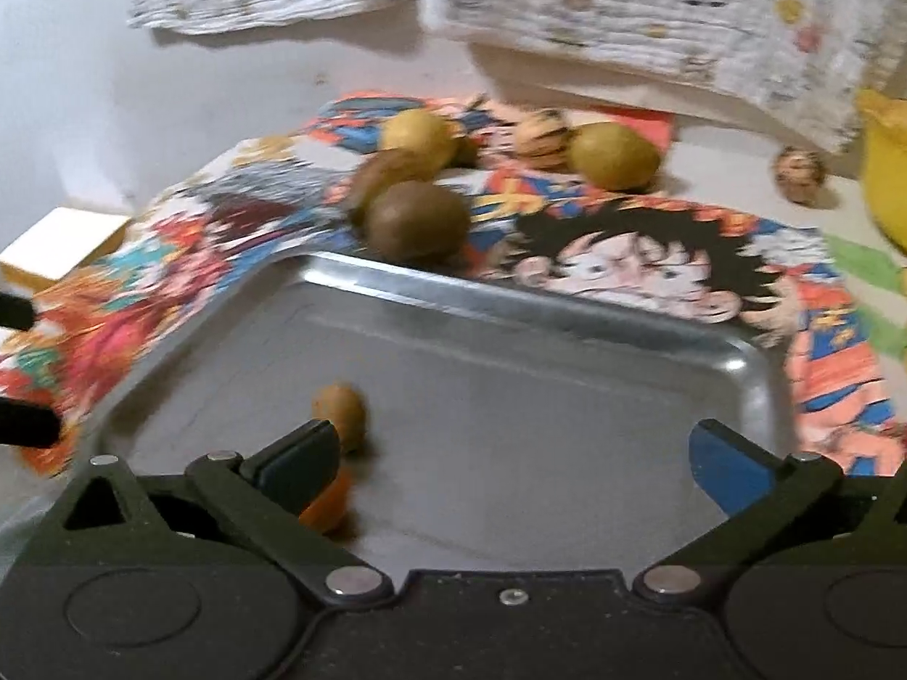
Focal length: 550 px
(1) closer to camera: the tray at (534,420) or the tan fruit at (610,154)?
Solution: tray
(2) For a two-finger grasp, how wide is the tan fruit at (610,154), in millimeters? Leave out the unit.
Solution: 69
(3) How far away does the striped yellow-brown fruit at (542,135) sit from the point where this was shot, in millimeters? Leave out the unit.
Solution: 426
